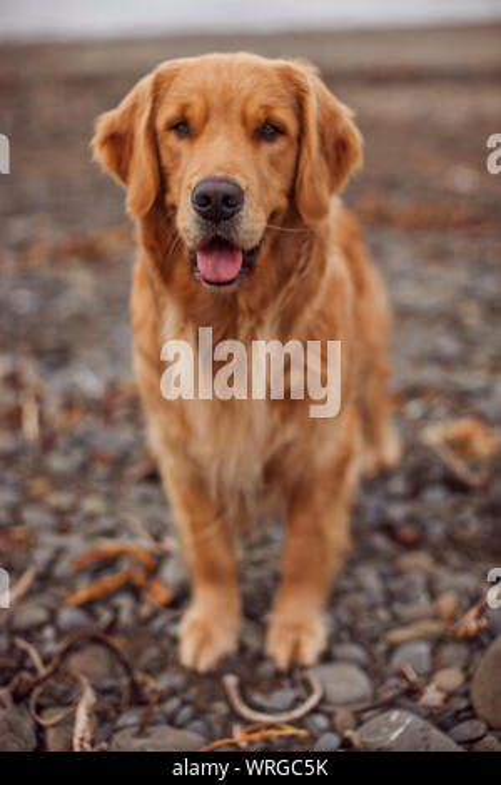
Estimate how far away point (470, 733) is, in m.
2.045
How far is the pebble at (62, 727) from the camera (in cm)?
210.4
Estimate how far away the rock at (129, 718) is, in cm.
217.2
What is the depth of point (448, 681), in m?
2.248
